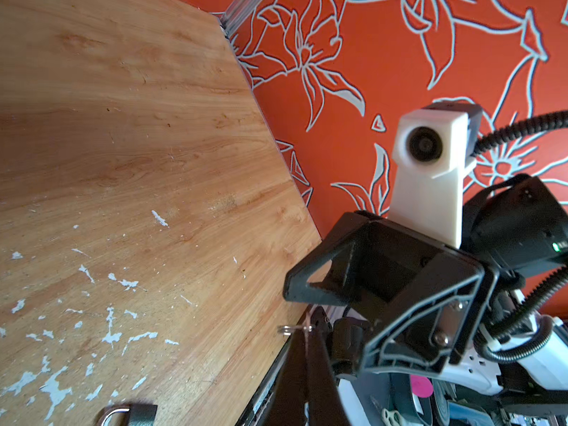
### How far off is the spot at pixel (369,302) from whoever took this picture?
The distance from the camera to the spot at pixel (369,302) comes out to 17.2 cm.

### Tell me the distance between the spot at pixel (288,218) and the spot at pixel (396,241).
The 3D distance between the spot at pixel (288,218) and the spot at pixel (396,241) comes to 45.1 cm.

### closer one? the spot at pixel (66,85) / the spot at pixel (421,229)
When the spot at pixel (66,85) and the spot at pixel (421,229) are compared by distance to the camera, the closer is the spot at pixel (421,229).

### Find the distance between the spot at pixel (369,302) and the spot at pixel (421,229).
Straight-line distance, the spot at pixel (369,302) to the spot at pixel (421,229): 6.1 cm.

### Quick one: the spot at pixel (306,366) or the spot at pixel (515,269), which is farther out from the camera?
In this photo, of the spot at pixel (515,269) and the spot at pixel (306,366), the more distant one is the spot at pixel (515,269).

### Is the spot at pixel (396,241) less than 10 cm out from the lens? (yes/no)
No.

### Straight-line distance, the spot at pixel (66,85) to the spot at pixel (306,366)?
The actual distance between the spot at pixel (66,85) and the spot at pixel (306,366) is close to 43.5 cm.

